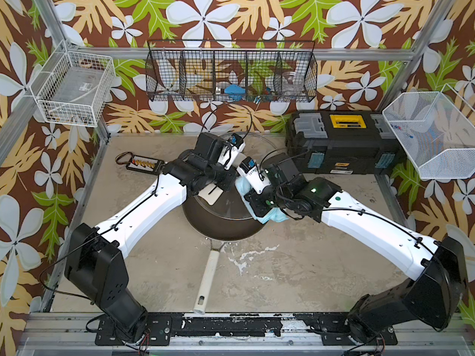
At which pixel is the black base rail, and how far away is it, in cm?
(173, 327), 75.6 cm
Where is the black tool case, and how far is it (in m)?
(363, 142), 0.973 m
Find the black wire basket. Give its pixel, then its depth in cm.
(215, 70), 98.8 cm
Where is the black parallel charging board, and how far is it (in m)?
(138, 163), 1.109 m
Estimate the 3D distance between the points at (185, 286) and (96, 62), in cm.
79.6
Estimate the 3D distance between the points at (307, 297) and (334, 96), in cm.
76.0
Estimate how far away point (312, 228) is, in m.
0.955
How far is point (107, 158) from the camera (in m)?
1.153
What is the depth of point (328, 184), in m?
0.569
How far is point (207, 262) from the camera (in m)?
0.781
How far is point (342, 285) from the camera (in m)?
0.838
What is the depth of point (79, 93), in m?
0.856
